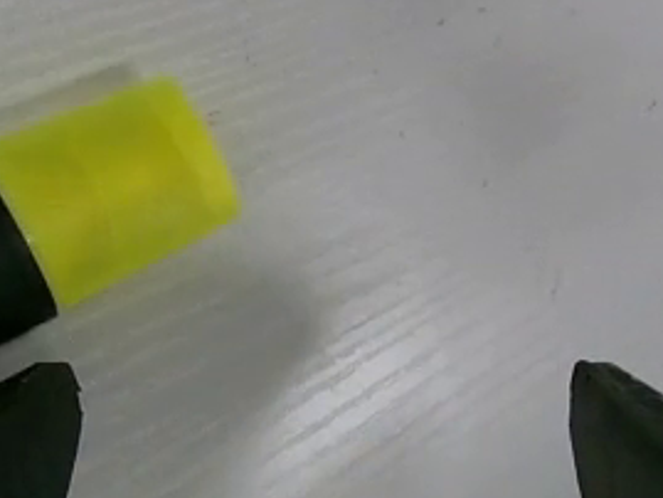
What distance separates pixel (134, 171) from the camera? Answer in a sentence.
The image puts pixel (134, 171) at a depth of 14.1 centimeters.

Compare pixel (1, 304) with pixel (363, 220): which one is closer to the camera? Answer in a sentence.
Measured from the camera, the closer of pixel (1, 304) and pixel (363, 220) is pixel (1, 304).

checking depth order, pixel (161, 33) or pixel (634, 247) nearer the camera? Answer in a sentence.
Between pixel (161, 33) and pixel (634, 247), the one more in the foreground is pixel (161, 33).

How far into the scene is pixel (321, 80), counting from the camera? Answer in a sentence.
Pixel (321, 80) appears at a camera distance of 17.2 centimeters.

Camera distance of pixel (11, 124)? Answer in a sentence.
From where the picture was taken, pixel (11, 124) is about 14.6 centimeters away.

